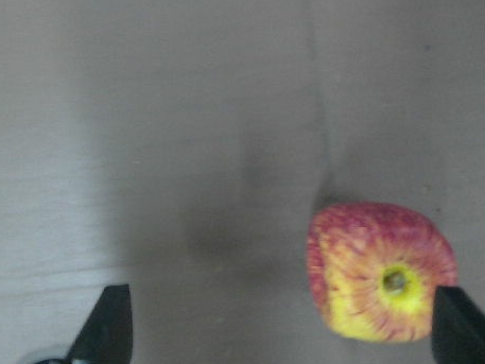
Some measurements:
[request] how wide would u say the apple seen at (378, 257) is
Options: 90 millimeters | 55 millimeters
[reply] 55 millimeters
